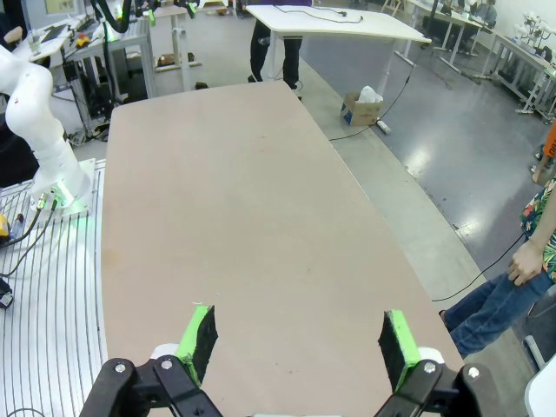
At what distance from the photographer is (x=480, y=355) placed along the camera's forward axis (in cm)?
131.8

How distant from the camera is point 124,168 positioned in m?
0.726

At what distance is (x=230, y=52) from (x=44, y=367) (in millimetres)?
3539

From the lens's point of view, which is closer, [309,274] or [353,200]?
[309,274]

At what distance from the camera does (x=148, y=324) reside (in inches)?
19.37

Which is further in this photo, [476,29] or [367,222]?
[476,29]

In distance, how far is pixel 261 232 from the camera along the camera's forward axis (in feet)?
2.070

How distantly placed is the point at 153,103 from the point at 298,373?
894mm

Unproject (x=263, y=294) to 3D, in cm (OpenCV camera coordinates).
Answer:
(-2.6, 13.5, 54.8)

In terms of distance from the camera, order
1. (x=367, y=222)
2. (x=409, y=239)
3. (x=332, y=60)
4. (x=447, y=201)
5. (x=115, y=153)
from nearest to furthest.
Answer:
(x=367, y=222)
(x=115, y=153)
(x=409, y=239)
(x=447, y=201)
(x=332, y=60)

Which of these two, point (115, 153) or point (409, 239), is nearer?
point (115, 153)

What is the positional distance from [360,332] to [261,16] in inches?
71.89

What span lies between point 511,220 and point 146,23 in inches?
127.95

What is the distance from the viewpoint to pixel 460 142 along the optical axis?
2.539 m

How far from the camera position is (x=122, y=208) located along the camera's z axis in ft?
2.117

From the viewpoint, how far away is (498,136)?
2.722 m

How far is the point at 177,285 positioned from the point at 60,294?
15.21 inches

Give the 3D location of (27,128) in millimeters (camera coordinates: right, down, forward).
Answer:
(-603, -218, 551)

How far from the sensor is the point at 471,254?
68.67 inches

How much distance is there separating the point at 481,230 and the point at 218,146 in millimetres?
1948

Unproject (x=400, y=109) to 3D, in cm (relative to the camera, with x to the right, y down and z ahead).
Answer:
(121.1, -107.8, 277.8)

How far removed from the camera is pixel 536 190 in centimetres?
222.8

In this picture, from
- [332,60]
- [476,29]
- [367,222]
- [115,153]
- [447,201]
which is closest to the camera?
[367,222]
